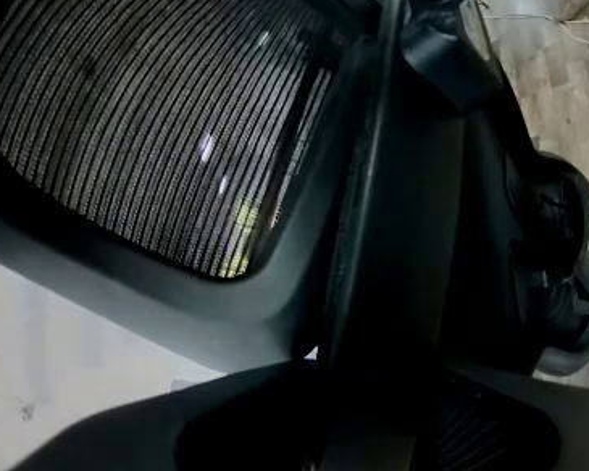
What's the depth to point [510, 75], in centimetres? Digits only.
88.2
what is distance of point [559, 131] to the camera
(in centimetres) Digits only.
60.5
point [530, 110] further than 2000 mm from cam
nope
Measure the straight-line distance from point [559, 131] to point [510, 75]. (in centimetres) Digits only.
56.1
